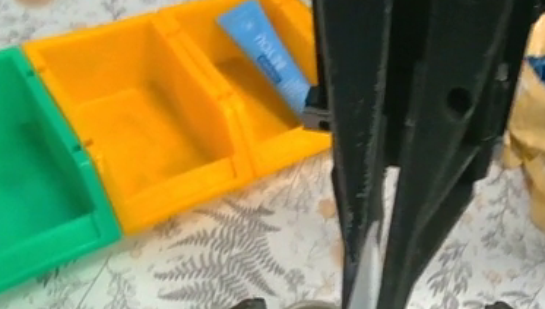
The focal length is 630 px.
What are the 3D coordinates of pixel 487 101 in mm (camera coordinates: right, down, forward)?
(71, -18, 202)

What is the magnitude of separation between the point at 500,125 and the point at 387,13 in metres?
0.070

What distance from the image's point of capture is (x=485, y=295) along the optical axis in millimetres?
537

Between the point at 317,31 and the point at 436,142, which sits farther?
the point at 317,31

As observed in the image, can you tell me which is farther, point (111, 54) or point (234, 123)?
point (111, 54)

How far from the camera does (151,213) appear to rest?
1.730ft

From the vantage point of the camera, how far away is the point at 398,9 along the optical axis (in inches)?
7.17

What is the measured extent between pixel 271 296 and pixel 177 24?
26.7cm

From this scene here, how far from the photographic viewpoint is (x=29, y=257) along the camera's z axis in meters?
0.491

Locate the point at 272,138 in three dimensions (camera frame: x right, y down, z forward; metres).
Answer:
(0.002, -0.015, 0.638)

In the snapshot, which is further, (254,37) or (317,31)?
(254,37)

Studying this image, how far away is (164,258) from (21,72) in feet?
0.616

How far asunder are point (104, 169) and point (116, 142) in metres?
0.112

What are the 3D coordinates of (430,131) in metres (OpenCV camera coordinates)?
(0.046, -0.007, 0.182)

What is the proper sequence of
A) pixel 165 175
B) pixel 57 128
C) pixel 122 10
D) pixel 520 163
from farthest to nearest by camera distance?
pixel 122 10, pixel 520 163, pixel 165 175, pixel 57 128

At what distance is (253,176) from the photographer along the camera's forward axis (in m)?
0.567

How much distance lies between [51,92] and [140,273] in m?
0.158

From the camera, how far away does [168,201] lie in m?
0.535

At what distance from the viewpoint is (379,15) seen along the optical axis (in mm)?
179

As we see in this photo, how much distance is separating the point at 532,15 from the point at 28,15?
0.630 m

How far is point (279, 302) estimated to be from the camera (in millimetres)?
520

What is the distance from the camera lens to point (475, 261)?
560 mm

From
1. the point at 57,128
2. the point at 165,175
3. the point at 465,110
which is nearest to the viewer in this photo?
the point at 465,110
